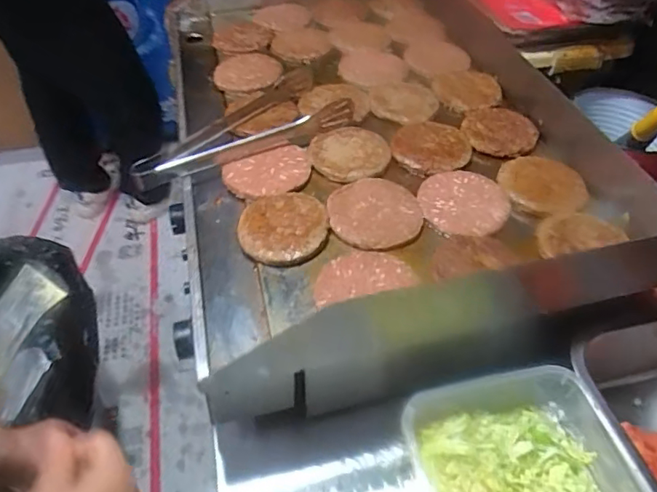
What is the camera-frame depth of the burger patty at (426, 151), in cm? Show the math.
Edges: (390, 148), (472, 148)
Real size across the line of sight ≈ 10.6 cm
Apparent size = 472 − 390 = 82 px
Focal length ≈ 540 px
Depth = focal length × real size ÷ apparent size = 540 × 10.6 ÷ 82 = 69.8 cm
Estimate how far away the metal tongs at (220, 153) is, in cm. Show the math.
Edges: (127, 174), (351, 100)
Real size across the line of sight ≈ 31.5 cm
Apparent size = √((351 − 127)² + (174 − 100)²) = 236 px
Depth = focal length × real size ÷ apparent size = 540 × 31.5 ÷ 236 = 72.1 cm
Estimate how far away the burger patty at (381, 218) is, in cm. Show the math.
Edges: (327, 216), (423, 216)
Real size across the line of sight ≈ 10.9 cm
Apparent size = 423 − 327 = 96 px
Depth = focal length × real size ÷ apparent size = 540 × 10.9 ÷ 96 = 61.3 cm
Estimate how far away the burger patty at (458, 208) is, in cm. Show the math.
Edges: (417, 202), (510, 202)
Real size across the line of sight ≈ 10.8 cm
Apparent size = 510 − 417 = 93 px
Depth = focal length × real size ÷ apparent size = 540 × 10.8 ÷ 93 = 62.7 cm
